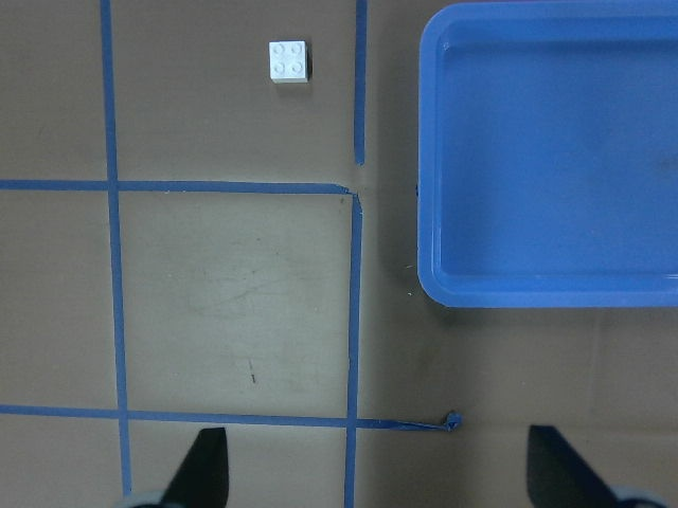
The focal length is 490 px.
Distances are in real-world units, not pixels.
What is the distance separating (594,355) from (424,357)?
0.168 meters

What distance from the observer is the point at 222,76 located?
46.3 centimetres

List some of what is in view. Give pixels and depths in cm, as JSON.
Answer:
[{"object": "block", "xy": [288, 61], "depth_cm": 44.8}, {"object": "tray", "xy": [551, 159], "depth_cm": 45.8}]

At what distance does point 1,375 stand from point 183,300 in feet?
0.711

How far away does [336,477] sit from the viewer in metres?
0.516

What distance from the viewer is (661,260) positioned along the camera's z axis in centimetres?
46.7

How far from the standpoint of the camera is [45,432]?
0.522 metres

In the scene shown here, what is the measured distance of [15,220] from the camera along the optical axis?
0.491 metres

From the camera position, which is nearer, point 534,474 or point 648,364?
point 534,474

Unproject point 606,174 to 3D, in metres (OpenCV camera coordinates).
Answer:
(0.246, -0.074, 0.458)

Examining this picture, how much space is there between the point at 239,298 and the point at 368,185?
0.171 meters

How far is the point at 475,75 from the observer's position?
45.0 cm

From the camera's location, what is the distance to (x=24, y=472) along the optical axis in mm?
530

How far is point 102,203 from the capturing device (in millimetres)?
485

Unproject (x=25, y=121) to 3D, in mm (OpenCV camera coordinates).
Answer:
(-310, -129, 476)

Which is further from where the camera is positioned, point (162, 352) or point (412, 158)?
point (162, 352)

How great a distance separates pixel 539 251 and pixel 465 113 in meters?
0.149

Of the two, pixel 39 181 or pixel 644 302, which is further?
pixel 39 181
